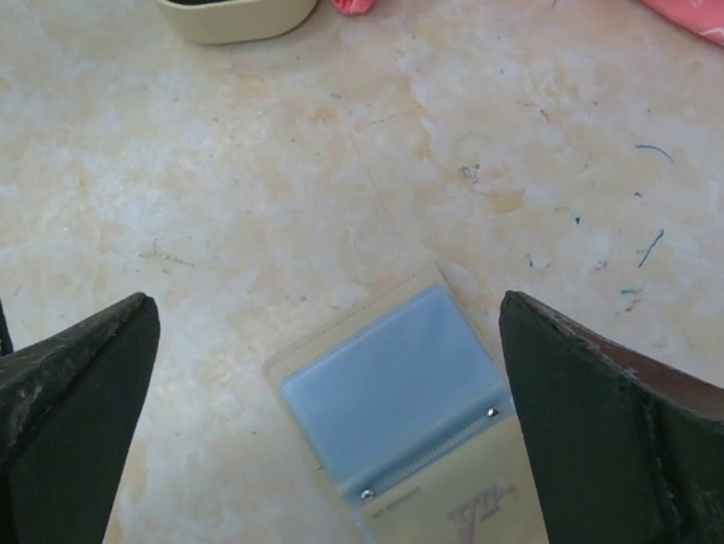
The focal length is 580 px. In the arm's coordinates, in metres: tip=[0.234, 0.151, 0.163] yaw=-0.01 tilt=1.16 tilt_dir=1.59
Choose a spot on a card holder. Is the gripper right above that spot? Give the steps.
Card holder: pixel (388, 382)
Where the gripper would land: (351, 352)
Offset right in the image ≈ 0.018 m
Offset up in the image ≈ -0.014 m
Image right, in the arm's axes = (cos(yaw), sin(yaw)) = (cos(-0.01), sin(-0.01)) = (1.000, -0.010)
Image up, in the arm's axes = (-sin(yaw), cos(yaw)) = (0.010, 1.000)
Move = offset right × image right + offset up × image up = 0.018 × (1.000, -0.010) + (-0.014) × (0.010, 1.000) = (0.018, -0.014) m
Goal = tip + move = (0.234, 0.151) + (0.018, -0.014) = (0.252, 0.137) m
Distance to move = √(0.018² + (-0.014)²) = 0.023 m
Lined up (within 0.02 m)? 0.023 ≥ 0.02, so no
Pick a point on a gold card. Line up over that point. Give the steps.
Gold card: pixel (466, 503)
Where the gripper would land: (351, 352)
Offset right in the image ≈ 0.053 m
Offset up in the image ≈ -0.067 m
Image right, in the arm's axes = (cos(yaw), sin(yaw)) = (cos(-0.01), sin(-0.01)) = (1.000, -0.010)
Image up, in the arm's axes = (-sin(yaw), cos(yaw)) = (0.010, 1.000)
Move = offset right × image right + offset up × image up = 0.053 × (1.000, -0.010) + (-0.067) × (0.010, 1.000) = (0.052, -0.068) m
Goal = tip + move = (0.234, 0.151) + (0.052, -0.068) = (0.286, 0.083) m
Distance to move = √(0.052² + (-0.068)²) = 0.086 m
Lined up to begin with (within 0.02 m)? 0.086 ≥ 0.02, so no
